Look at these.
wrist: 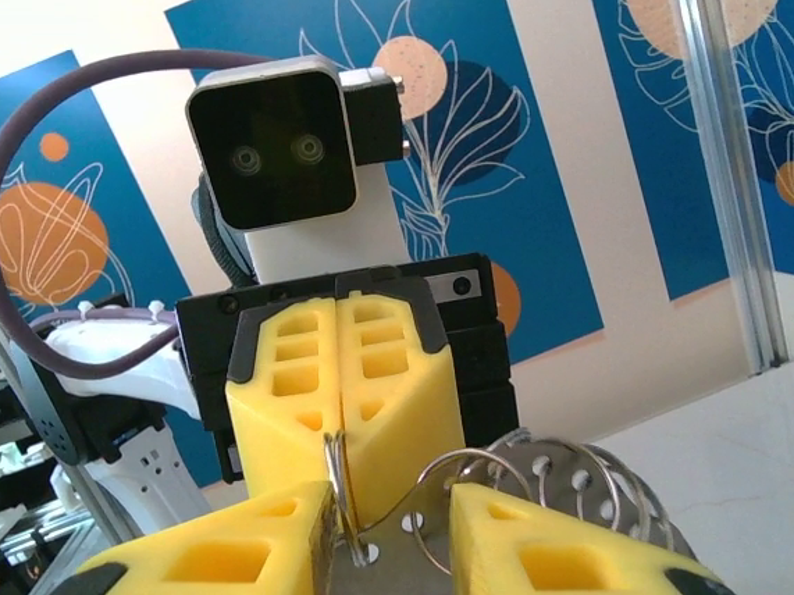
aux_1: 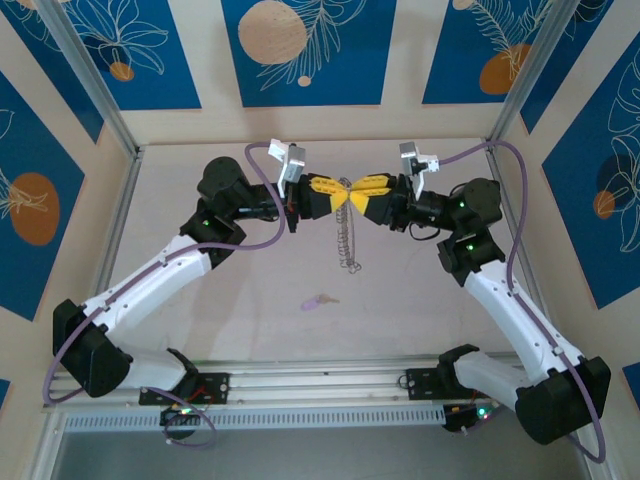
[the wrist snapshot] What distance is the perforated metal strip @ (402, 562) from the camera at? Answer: approx. 9.5 centimeters
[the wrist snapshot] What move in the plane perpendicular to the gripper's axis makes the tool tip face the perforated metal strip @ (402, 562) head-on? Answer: 0.2 centimeters right and 0.9 centimeters down
